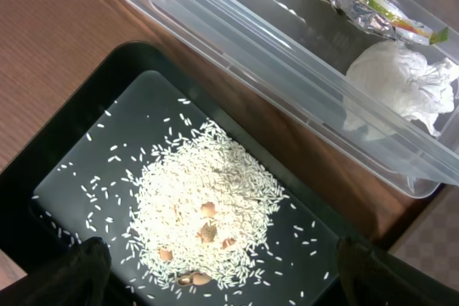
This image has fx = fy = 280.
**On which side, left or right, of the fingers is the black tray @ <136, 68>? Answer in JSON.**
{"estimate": "left"}

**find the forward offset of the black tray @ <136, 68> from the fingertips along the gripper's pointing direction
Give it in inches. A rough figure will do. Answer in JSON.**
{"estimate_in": 7}

